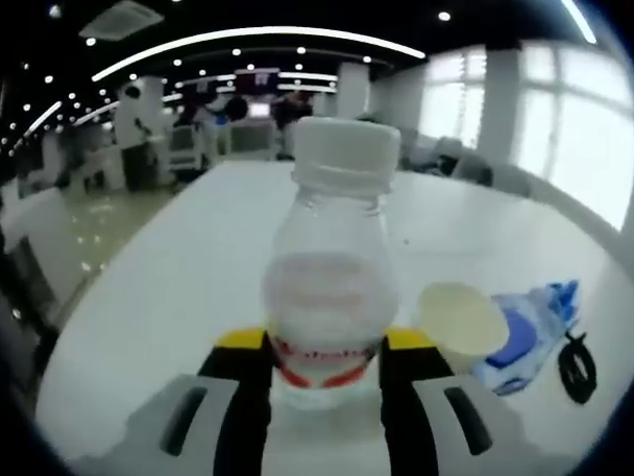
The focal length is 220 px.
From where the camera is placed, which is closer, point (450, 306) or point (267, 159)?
point (450, 306)

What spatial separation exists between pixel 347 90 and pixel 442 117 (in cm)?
256.1

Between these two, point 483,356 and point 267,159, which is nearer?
point 483,356

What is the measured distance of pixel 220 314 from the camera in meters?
0.197

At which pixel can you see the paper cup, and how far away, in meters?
(461, 317), 0.110 meters

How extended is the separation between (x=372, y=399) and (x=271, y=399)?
0.077 metres

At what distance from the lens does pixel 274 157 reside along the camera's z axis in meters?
2.093

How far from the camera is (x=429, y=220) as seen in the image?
435mm

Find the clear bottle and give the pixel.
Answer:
[331, 274]

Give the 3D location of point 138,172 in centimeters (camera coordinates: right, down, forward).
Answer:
(-257.8, -93.0, 231.4)

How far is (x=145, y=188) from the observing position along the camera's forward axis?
8.048 ft

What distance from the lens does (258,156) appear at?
2.009 m

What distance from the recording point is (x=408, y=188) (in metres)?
0.631

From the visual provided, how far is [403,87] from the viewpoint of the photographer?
12.957 feet

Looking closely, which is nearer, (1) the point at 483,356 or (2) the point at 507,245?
(1) the point at 483,356

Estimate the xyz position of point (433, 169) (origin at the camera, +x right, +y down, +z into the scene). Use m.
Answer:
(1.323, -0.781, 2.201)

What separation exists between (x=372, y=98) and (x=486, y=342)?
6.434m

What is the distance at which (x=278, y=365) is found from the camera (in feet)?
0.303

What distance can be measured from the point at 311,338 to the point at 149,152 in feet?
11.302
